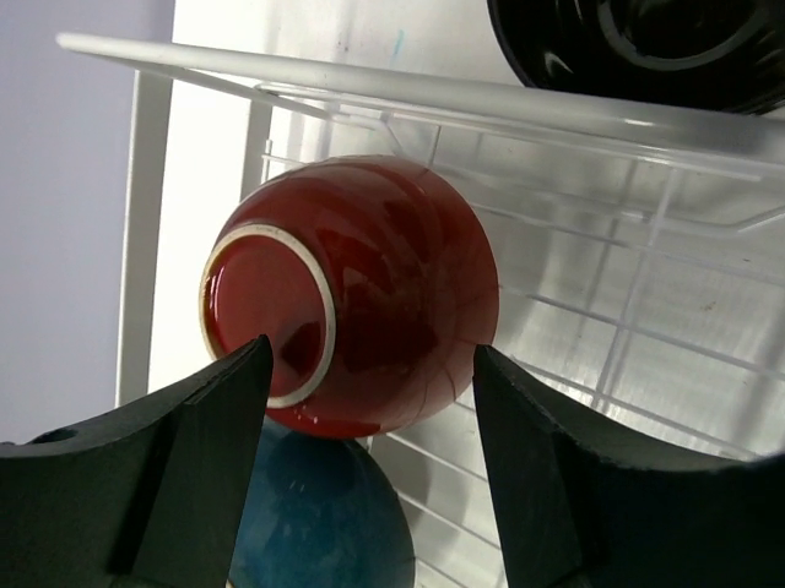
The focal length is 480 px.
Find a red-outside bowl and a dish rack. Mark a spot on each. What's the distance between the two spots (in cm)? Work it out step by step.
Red-outside bowl: pixel (356, 260), depth: about 14.2 cm
Dish rack: pixel (631, 217), depth: about 19.4 cm
Gap across the image: about 11.0 cm
Depth gap = 19.4 - 14.2 = 5.2 cm
Straight-line distance = sqrt(gap across the image^2 + depth gap^2) = sqrt(11.0^2 + 5.2^2) = 12.2 cm
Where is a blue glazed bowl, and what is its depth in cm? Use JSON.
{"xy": [323, 526], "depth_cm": 18.9}
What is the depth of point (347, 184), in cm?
15.3
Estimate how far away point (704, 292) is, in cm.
18.5
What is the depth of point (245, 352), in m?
0.132
